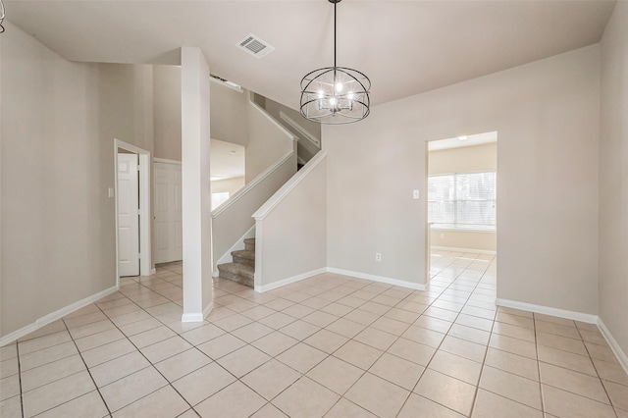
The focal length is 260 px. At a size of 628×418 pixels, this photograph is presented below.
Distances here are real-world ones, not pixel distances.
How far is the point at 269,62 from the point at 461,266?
4.90 metres

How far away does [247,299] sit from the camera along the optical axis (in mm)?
3250

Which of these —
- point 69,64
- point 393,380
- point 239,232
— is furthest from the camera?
point 239,232

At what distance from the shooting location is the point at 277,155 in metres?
5.84

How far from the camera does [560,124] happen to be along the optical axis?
270 cm

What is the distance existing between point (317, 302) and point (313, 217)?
1550mm

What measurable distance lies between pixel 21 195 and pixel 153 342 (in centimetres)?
183

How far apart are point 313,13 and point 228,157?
579cm

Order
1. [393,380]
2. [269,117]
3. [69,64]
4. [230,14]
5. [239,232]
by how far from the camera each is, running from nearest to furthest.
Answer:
[393,380] < [230,14] < [69,64] < [239,232] < [269,117]

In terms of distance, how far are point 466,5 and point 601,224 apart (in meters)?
2.37

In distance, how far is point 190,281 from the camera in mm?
2637

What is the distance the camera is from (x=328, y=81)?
128 inches

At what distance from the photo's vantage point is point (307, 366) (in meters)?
1.91

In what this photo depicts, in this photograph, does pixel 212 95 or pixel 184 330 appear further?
pixel 212 95

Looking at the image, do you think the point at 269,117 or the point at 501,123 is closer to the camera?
the point at 501,123

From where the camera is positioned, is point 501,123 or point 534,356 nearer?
point 534,356

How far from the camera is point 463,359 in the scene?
2.00 meters

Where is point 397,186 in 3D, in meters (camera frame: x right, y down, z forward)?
(1.24, -0.33, 3.81)

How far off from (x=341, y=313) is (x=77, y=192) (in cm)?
332

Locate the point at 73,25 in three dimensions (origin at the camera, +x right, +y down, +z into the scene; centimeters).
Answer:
(-212, -162, 228)

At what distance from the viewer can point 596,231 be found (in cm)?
255

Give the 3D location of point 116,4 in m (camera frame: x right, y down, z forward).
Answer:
(-1.55, -1.60, 2.02)

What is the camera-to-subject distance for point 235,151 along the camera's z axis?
674 centimetres
